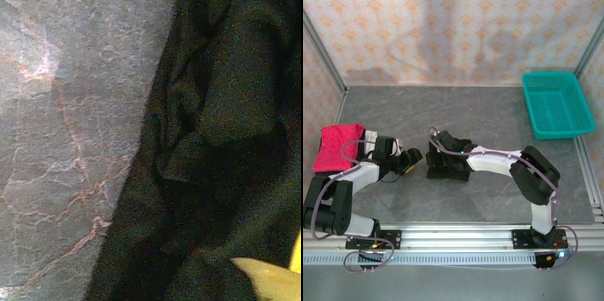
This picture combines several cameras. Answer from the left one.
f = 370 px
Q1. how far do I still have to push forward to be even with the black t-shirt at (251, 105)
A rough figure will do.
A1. 5 cm in the pointing direction.

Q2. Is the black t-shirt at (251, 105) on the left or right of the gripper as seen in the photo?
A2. Right, as far as I can tell.

